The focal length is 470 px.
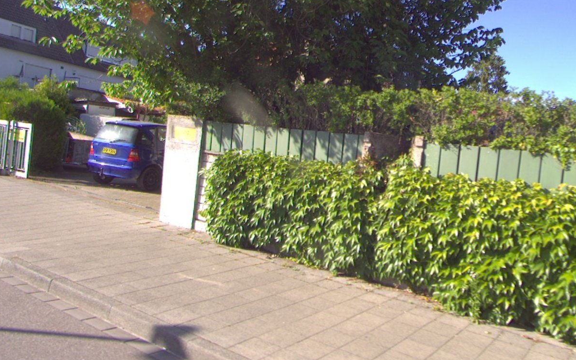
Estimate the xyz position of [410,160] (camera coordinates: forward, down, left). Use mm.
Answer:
(5280, -214, -1399)

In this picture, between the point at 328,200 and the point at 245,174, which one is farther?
the point at 245,174

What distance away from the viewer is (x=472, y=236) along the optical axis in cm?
450

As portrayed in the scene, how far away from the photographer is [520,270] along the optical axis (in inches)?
168

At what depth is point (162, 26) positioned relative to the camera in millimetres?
8102

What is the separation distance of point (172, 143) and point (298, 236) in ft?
9.59

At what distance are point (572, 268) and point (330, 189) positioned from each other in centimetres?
279

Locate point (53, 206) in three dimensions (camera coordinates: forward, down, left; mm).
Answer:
(9031, 441, 4051)

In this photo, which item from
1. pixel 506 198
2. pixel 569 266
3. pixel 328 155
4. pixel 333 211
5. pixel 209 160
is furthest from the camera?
pixel 209 160

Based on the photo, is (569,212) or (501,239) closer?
(569,212)

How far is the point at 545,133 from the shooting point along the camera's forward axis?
15.1 ft

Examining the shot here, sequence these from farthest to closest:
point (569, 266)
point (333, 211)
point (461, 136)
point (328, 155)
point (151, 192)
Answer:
point (151, 192) → point (328, 155) → point (333, 211) → point (461, 136) → point (569, 266)

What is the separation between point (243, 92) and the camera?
748 centimetres

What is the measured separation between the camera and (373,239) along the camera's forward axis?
5.37 metres

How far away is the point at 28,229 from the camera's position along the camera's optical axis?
24.0 ft

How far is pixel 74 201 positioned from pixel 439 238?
24.0 ft

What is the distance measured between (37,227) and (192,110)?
2714mm

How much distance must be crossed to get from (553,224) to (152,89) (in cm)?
754

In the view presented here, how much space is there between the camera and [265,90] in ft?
24.3

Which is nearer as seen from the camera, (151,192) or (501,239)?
(501,239)

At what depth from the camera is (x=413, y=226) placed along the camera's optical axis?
4951 mm

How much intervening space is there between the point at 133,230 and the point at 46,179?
6.30m

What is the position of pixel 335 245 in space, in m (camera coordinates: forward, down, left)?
(5.80, 0.76, -0.59)
